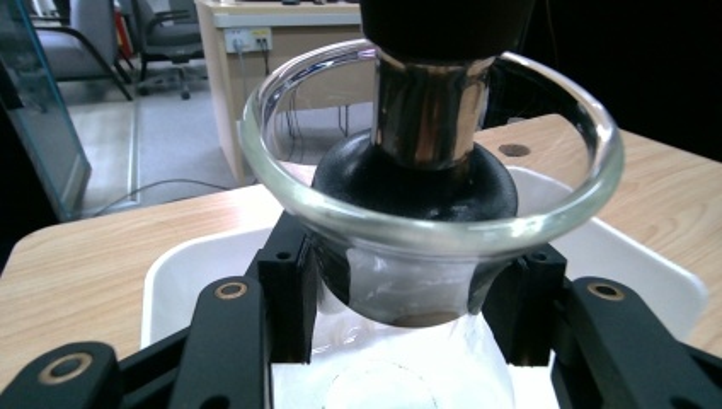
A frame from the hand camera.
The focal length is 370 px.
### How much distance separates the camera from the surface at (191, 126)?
~2.28 m

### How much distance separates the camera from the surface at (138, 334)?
~0.24 m

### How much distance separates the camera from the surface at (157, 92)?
~2.82 m

